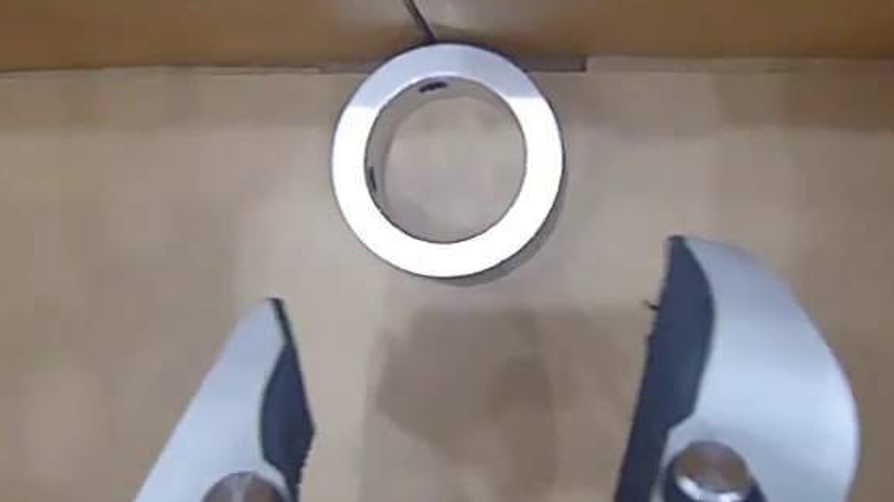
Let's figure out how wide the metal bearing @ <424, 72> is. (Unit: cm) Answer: 5.0 centimetres
